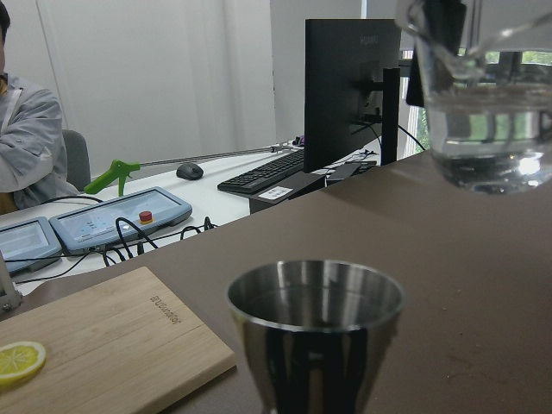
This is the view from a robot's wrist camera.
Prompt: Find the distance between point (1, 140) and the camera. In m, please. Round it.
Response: 1.04

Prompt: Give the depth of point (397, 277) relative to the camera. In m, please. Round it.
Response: 0.57

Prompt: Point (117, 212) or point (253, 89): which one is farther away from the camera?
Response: point (253, 89)

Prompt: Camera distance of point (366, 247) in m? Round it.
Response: 0.64

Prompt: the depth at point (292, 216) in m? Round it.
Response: 0.77

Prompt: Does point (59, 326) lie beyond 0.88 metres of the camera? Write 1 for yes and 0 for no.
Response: 0

